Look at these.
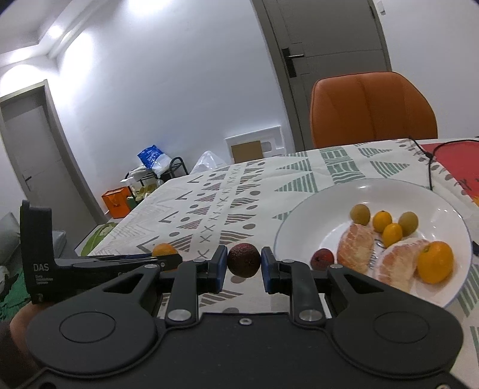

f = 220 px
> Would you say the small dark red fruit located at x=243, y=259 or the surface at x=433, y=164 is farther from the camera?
the surface at x=433, y=164
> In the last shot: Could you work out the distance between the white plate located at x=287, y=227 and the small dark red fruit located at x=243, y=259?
4.9 in
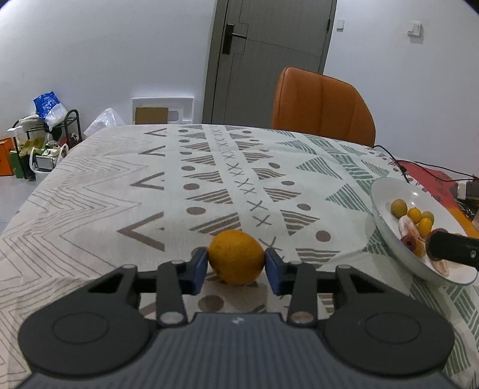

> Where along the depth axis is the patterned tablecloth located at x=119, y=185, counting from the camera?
9.3 in
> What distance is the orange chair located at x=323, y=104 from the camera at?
28.5 in
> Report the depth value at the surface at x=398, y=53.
29.5 in
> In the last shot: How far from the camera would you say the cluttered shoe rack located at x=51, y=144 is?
45.1 in
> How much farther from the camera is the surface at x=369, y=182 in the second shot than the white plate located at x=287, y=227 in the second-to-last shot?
3.8 in
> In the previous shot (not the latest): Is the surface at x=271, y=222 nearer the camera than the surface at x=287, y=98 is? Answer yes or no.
yes
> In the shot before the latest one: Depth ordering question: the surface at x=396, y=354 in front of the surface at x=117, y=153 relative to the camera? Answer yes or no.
yes
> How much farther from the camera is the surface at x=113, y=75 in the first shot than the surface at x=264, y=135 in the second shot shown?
47.6 in
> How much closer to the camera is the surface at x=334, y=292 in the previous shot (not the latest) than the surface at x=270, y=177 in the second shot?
8.5 in
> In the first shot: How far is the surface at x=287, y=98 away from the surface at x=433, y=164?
55.2 in
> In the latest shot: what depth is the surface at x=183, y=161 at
11.8 in
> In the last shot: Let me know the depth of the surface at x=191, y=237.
7.5 in
